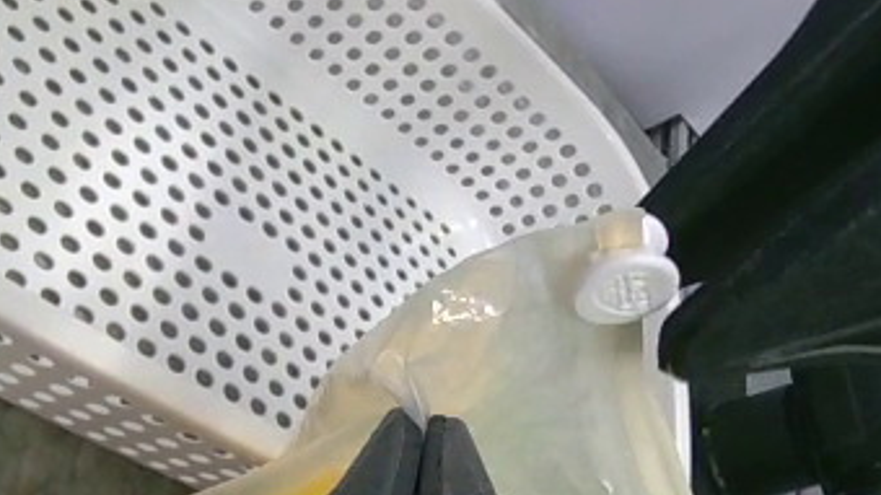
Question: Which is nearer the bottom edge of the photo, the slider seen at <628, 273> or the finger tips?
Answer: the finger tips

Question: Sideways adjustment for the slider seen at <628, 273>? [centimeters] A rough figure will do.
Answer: right by 3 cm

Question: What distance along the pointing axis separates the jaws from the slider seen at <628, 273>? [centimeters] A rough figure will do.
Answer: 2 cm

